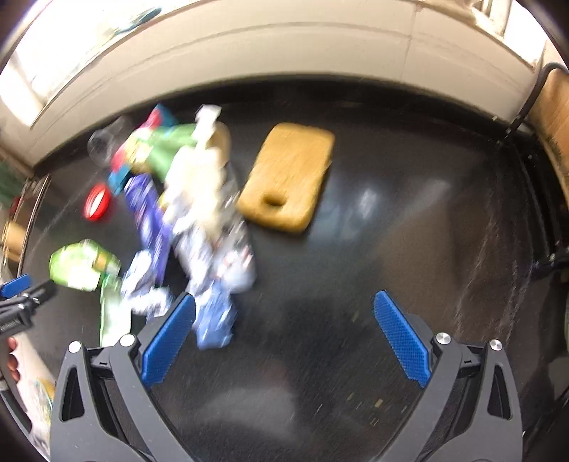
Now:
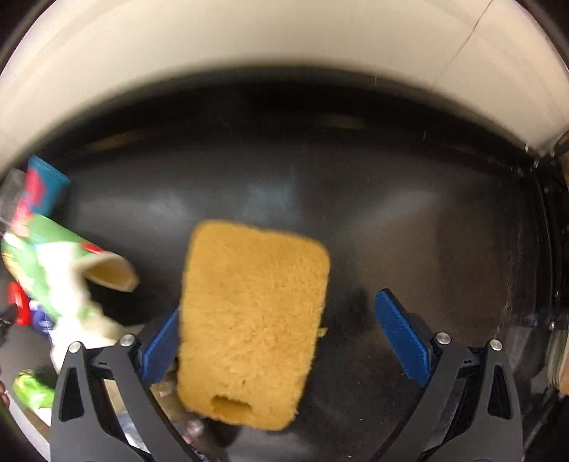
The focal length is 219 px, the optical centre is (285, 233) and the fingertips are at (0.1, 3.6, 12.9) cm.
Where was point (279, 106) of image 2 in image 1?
[314, 95]
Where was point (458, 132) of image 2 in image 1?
[426, 107]
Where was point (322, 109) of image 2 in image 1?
[337, 97]
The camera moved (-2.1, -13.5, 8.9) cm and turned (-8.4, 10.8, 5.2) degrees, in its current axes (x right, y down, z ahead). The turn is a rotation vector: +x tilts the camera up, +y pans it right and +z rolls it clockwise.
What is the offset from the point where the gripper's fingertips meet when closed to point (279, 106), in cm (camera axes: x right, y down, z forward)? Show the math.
In image 1: (314, 95)
Lens distortion: too large to triangulate
Estimated depth ≈ 13.5 cm
Right of the camera ≈ -0.5 cm
Down from the camera ≈ -8.9 cm
Offset = (right, down, depth) − fingertips = (-0.5, -8.9, 13.5) − (0.1, 3.6, 12.9) = (-0.6, -12.5, 0.6) cm
Between the fingers? no
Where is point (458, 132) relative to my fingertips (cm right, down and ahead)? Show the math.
In image 1: (426, 107)
Lens distortion: significant, but it mostly cancels in the depth
Without the rotation = (426, 107) rotated by (8.4, -10.8, -5.2) degrees = (371, 64)
Shift in x = 371 − 458 = -87 px
Pixels from centre = 371 − 285 = 86 px
Depth = (focal length × move right − pixels from centre × move ahead) ÷ shift = (219 × (-2.1) − 86 × 8.9) ÷ (-87) = (-459.9 − 765.4) ÷ (-87) = -1225.3 ÷ (-87) = 14.1 cm
Right of the camera ≈ 16.3 cm
Down from the camera ≈ -9.6 cm
Offset = (right, down, depth) − fingertips = (16.3, -9.6, 14.1) − (0.1, 3.6, 12.9) = (16.2, -13.2, 1.2) cm
Between the fingers? no
